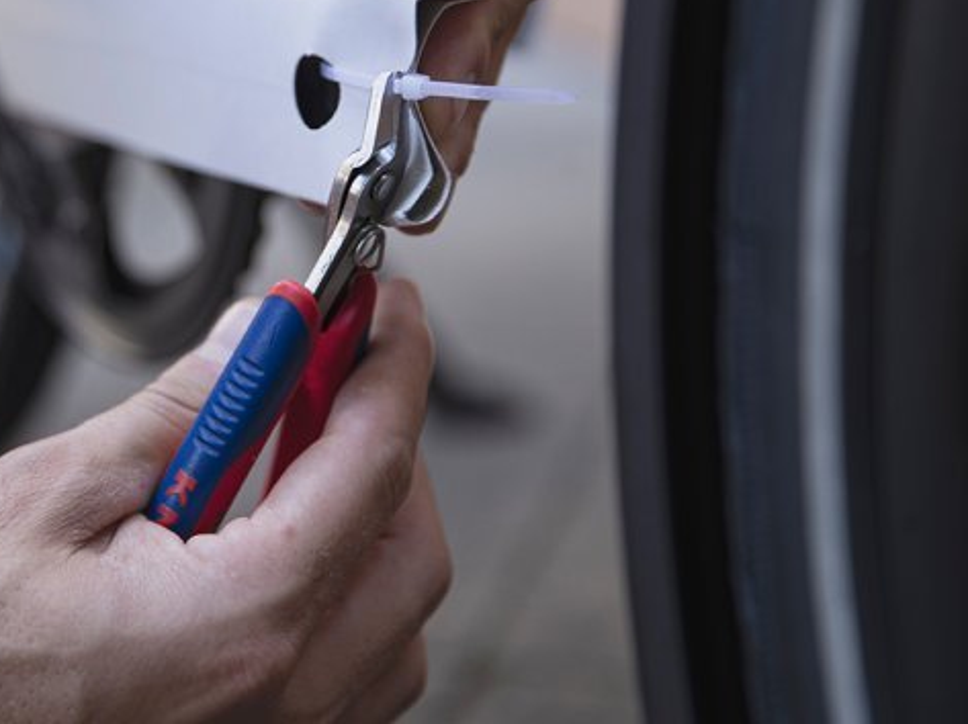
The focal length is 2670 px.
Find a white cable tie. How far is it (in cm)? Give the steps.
Location: (449, 88)
Endpoints: (322, 74), (574, 101)
Apparent size = √((574 - 322)² + (101 - 74)²) = 253 px
True size ≈ 6.1 cm
Depth = focal length × true size / apparent size = 2670 × 6.1 / 253 = 64.4 cm
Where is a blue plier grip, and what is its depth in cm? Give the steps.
Location: (238, 405)
Endpoints: (166, 526), (308, 291)
Apparent size = √((308 - 166)² + (526 - 291)²) = 275 px
True size ≈ 6.4 cm
Depth = focal length × true size / apparent size = 2670 × 6.4 / 275 = 62.1 cm
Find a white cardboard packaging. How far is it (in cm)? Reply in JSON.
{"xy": [181, 27], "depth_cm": 75.5}
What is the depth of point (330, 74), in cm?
67.3
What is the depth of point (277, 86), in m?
0.699
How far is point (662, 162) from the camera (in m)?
0.759
